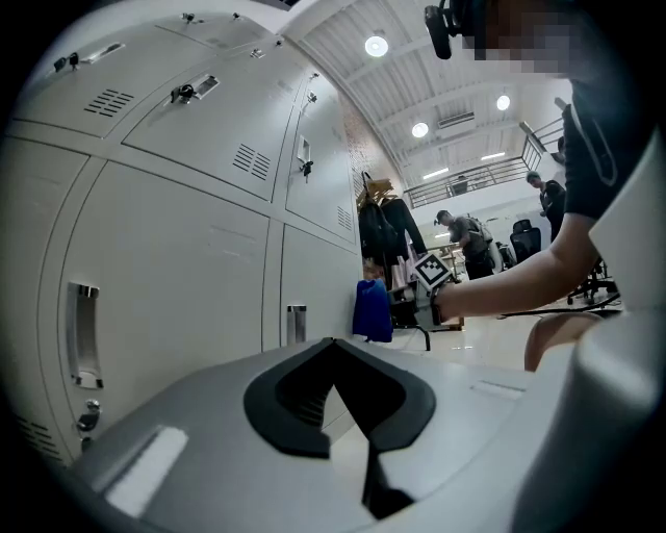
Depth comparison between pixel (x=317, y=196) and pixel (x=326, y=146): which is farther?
Pixel (x=326, y=146)
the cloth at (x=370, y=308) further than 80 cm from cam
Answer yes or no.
No
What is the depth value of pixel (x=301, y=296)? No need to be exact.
28 cm
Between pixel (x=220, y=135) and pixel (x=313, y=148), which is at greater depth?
Pixel (x=313, y=148)
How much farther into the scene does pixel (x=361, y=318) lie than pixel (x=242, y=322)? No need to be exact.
17 cm
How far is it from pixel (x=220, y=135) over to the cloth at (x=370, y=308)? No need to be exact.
46 cm
